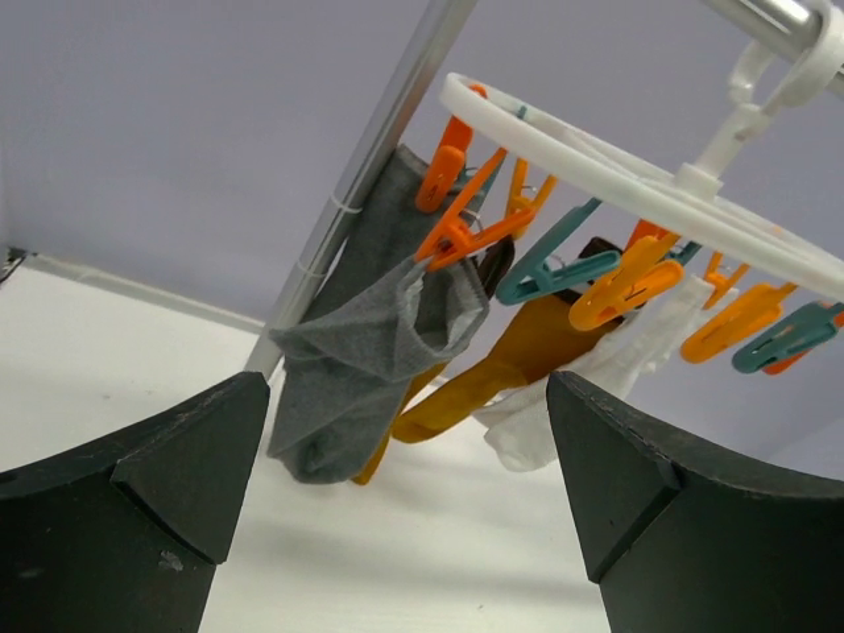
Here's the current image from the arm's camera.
1. The grey sock seen at (352,359) is the destination. Which way should the free orange clip seen at (642,276) be pushed: left or right?
left
2. Would moving the gripper ahead by 5 centimetres carry its fingertips past the grey sock seen at (352,359)?
no
